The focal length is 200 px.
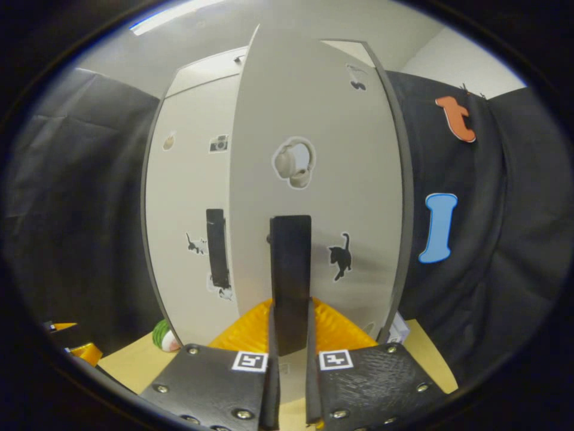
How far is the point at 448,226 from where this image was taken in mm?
544

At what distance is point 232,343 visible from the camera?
0.252 ft

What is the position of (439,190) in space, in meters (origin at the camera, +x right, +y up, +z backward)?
(0.565, 0.113, -0.542)

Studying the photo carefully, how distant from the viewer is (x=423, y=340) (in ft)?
1.490

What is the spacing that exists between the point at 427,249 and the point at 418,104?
2.229 ft

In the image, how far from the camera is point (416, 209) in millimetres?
576

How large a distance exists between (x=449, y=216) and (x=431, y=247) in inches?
6.09

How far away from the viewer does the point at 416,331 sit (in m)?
0.539

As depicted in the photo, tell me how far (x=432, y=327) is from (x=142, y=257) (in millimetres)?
1322

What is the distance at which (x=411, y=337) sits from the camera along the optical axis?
509 millimetres

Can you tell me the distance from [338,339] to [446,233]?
0.752 meters

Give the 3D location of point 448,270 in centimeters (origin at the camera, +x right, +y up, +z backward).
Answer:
(67.6, -25.5, -55.6)

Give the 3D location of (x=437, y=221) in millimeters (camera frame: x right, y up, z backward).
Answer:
(566, -20, -556)

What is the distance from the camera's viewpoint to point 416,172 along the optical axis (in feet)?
1.845

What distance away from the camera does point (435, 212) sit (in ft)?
1.821

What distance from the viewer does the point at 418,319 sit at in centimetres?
61.6
